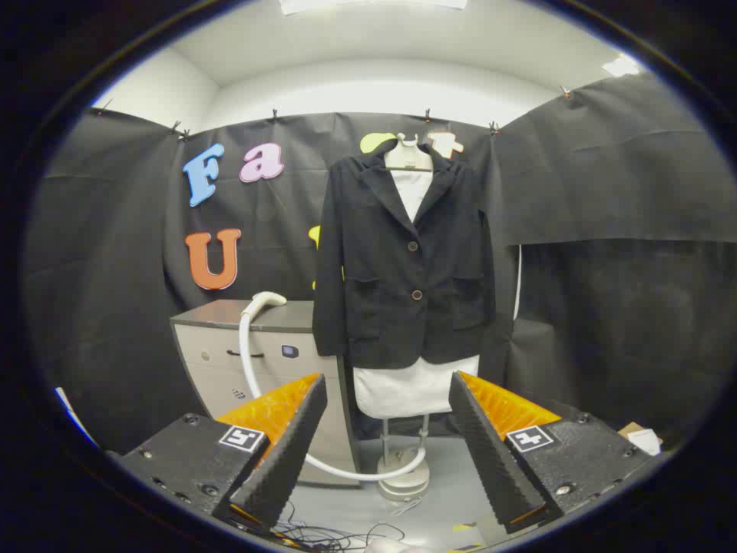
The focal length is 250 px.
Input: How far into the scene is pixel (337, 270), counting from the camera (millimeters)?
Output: 562 mm
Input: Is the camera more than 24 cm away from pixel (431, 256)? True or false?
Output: True
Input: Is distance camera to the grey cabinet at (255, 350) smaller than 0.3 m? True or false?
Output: False
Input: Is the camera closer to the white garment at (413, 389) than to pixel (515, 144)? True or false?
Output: True
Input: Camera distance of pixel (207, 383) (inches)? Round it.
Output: 23 in
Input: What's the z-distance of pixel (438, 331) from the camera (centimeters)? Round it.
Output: 55 cm
